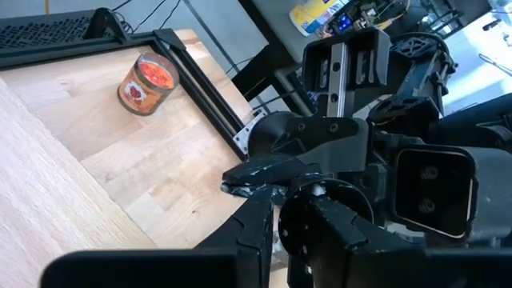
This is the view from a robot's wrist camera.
horizontal and vertical TCP correction for the orange-filled jar at pixel column 150, row 82 (centimeters; use signs: + is right and down):
(-18.7, -1.0)
the orange-filled jar at pixel column 150, row 82 approach depth from the gripper tips (centimeters):
33.4
